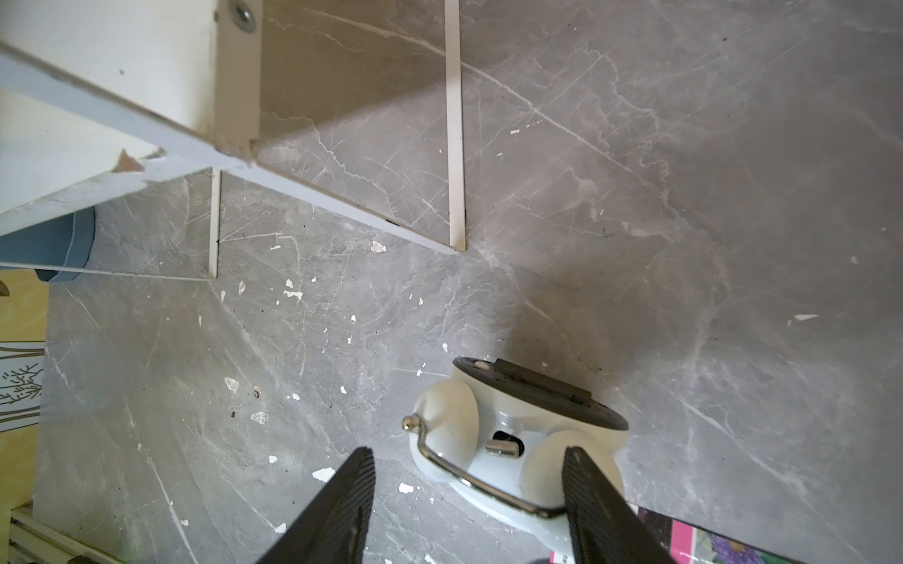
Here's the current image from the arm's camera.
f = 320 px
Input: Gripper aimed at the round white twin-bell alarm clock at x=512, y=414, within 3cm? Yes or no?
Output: Yes
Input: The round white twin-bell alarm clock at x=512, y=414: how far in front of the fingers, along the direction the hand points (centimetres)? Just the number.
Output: 2.0
